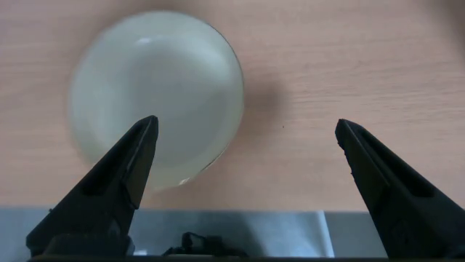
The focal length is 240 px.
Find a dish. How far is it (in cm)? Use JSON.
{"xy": [156, 98], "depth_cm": 20.4}
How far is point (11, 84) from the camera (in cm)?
21.8
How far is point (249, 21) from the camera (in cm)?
21.2
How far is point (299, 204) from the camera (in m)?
0.179
